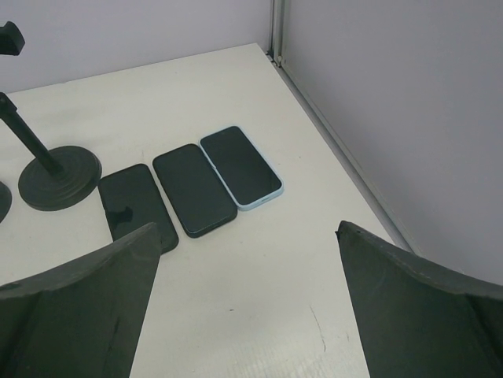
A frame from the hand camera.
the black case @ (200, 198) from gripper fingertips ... 27.7 cm
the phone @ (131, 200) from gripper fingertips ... 31.5 cm
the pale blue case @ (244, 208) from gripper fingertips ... 26.3 cm
